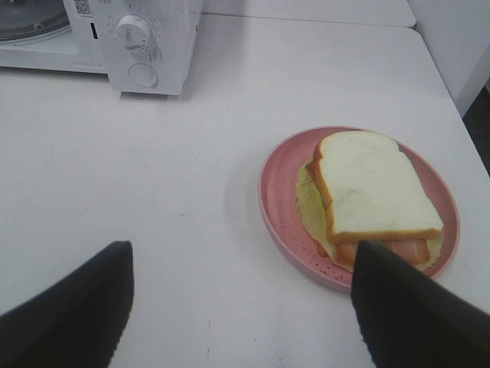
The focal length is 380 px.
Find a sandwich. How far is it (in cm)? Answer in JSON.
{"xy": [360, 189], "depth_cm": 38.7}
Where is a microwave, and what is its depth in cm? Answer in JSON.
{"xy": [135, 41], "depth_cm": 43.5}
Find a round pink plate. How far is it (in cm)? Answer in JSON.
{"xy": [293, 152], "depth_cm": 45.8}
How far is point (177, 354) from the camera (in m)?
0.329
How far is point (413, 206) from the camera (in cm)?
38.0
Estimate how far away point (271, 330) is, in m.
0.345
